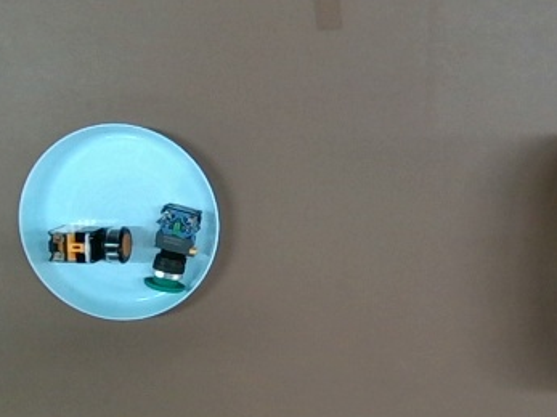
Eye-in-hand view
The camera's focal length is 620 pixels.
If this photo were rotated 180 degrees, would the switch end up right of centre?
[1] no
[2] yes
2
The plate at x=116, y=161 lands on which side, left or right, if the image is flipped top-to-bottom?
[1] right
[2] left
2
